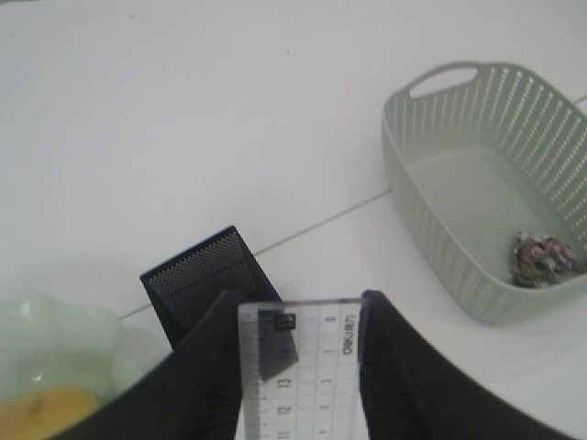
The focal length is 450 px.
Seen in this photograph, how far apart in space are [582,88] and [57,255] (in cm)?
58.2

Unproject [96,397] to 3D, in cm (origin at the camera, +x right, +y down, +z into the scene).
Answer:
(-13.9, 13.7, 32.3)

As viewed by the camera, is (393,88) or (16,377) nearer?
(16,377)

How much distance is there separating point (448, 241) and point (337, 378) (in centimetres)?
23.1

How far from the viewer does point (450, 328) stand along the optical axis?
369 millimetres

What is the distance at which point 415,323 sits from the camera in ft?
1.23

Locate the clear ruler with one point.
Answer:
[302, 366]

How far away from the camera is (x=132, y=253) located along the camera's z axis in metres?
0.43

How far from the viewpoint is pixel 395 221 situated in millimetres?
431

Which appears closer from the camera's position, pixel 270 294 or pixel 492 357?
pixel 270 294

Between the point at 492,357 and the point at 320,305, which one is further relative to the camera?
the point at 492,357

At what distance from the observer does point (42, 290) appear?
0.42m

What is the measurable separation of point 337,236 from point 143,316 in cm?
18.8

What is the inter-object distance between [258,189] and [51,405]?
0.25 m

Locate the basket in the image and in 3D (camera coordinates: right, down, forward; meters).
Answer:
(441,229), at (0.105, 0.018, 0.322)

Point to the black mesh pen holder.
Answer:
[198, 274]

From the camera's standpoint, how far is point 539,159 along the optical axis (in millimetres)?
420

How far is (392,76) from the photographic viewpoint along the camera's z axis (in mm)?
544

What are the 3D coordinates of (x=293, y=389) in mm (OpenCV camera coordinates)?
(0, 46, 114)

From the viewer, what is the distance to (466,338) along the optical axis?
0.36 metres
